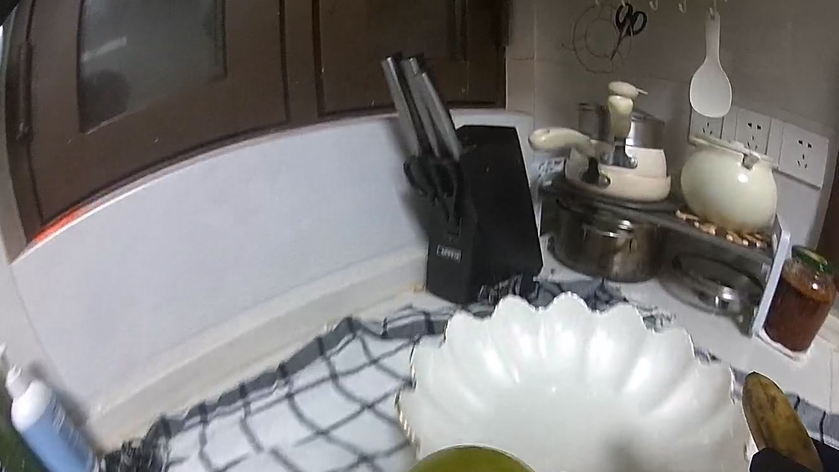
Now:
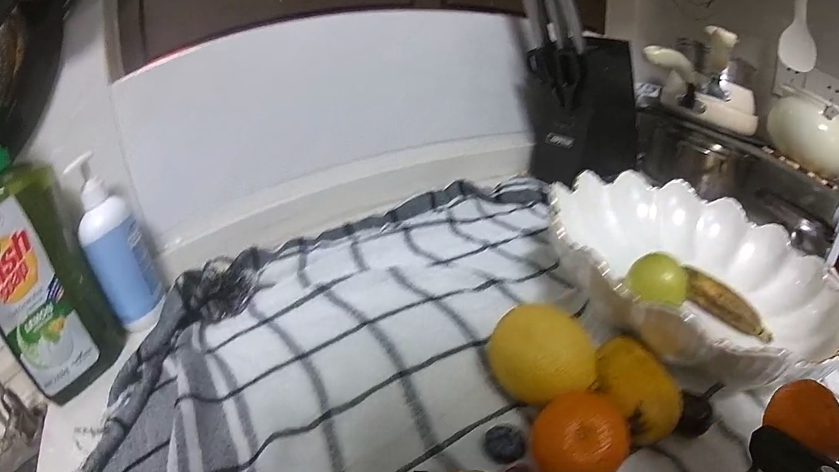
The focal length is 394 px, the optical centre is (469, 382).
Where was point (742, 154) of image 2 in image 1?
[654, 225]
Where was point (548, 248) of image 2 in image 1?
hidden
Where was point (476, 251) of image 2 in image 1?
[355, 415]
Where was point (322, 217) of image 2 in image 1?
[222, 373]
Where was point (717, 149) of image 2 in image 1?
[625, 226]
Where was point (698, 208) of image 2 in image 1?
[590, 324]
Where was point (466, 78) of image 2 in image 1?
[346, 201]
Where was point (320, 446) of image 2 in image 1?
out of view
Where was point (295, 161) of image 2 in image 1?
[188, 321]
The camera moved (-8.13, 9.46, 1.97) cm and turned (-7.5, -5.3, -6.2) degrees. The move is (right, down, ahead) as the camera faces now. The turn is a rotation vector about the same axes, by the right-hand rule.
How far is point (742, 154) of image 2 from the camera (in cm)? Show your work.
Match in image 1: (654, 225)
Lens distortion: too large to triangulate
Estimated depth ≈ 43.3 cm
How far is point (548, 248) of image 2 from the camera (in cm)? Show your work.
Match in image 1: hidden, so can't triangulate
Estimated depth ≈ 35.8 cm
